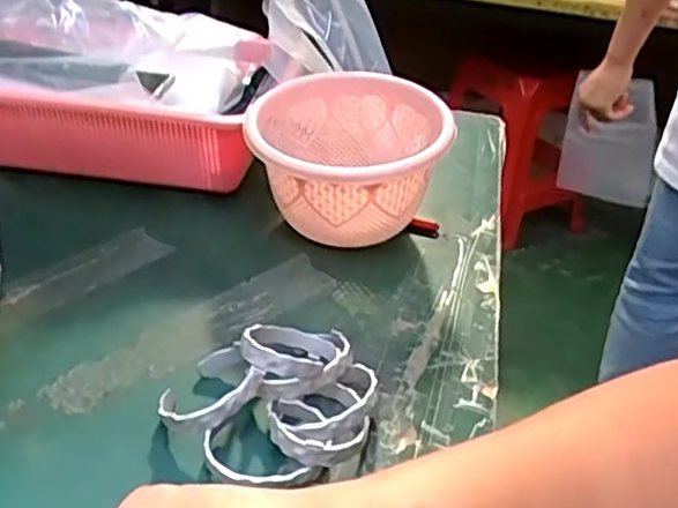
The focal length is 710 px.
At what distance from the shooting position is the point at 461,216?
59.1 centimetres

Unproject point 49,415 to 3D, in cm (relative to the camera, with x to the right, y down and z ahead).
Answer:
(-15.3, 8.5, 37.7)

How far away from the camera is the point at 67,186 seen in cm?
58.5

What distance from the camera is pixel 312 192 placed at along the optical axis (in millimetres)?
484

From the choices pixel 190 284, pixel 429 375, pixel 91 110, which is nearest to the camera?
pixel 429 375

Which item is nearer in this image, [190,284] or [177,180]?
[190,284]

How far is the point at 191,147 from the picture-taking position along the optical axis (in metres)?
0.553

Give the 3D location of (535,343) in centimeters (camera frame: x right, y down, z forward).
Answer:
(43.2, 19.7, 157.0)

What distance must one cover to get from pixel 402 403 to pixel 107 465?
0.158 m

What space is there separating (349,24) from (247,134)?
18.5 cm

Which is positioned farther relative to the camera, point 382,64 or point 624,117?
point 624,117

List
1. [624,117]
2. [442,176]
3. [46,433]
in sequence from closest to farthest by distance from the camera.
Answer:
1. [46,433]
2. [442,176]
3. [624,117]

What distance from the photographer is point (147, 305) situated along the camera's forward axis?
465mm

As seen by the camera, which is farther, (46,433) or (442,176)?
(442,176)

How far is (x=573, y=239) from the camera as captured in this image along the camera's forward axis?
2056mm

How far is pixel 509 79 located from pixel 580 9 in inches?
15.28

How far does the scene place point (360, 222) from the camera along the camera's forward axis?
0.502 m

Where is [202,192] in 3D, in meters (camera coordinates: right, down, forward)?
(-0.112, -0.051, 0.584)

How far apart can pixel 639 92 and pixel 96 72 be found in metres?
0.793

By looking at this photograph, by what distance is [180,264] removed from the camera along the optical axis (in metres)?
0.503

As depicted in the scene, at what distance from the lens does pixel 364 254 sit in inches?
21.17

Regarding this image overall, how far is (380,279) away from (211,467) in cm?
20.5

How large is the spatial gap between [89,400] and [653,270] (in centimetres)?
92.1
